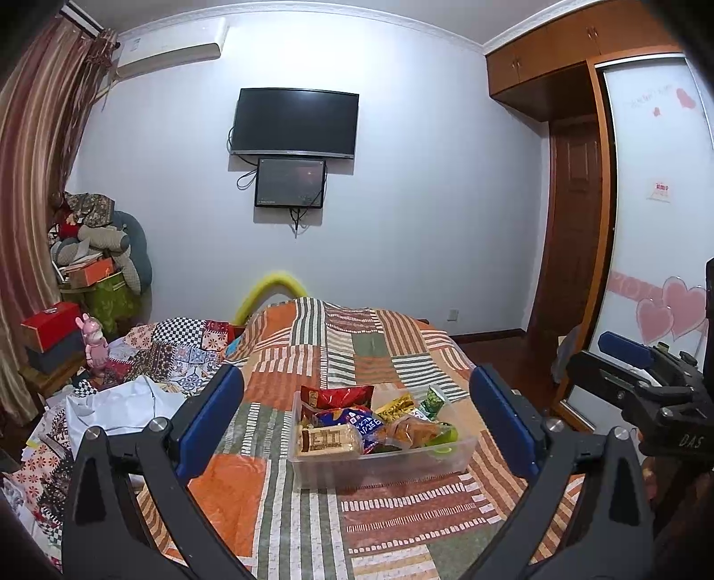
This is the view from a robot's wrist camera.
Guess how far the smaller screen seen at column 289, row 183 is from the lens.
143 centimeters

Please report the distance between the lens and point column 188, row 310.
154 centimeters

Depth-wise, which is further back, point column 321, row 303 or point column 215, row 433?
point column 321, row 303

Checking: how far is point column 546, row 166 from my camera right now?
182 centimeters

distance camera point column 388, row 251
176 centimeters

